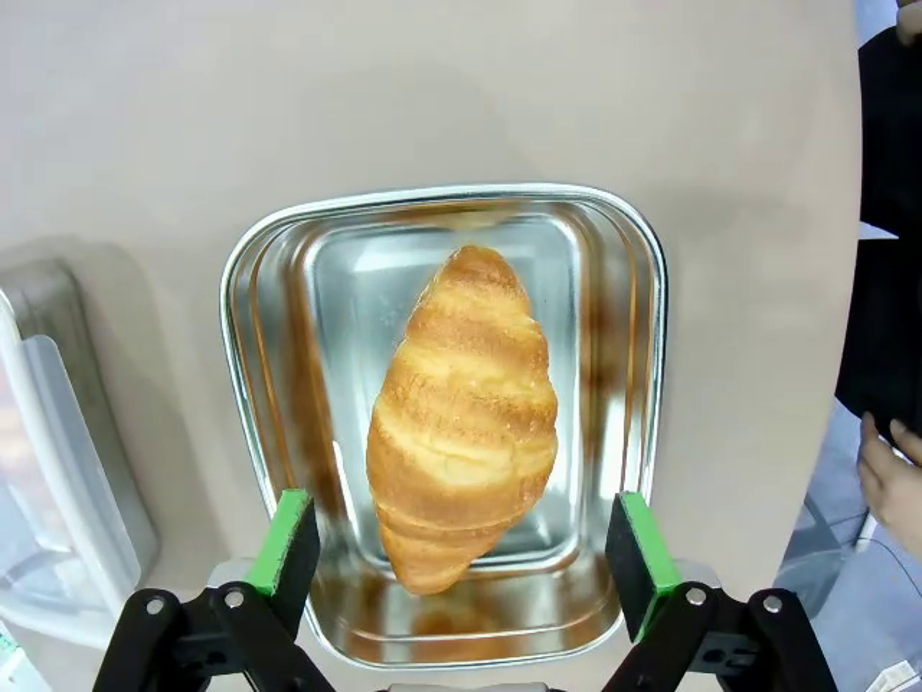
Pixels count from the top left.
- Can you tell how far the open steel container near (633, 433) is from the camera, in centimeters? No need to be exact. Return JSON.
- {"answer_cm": 17}
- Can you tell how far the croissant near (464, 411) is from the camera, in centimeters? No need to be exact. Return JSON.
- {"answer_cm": 16}
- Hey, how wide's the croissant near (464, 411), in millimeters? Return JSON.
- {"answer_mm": 63}
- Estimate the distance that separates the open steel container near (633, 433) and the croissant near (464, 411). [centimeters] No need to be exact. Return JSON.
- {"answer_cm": 6}
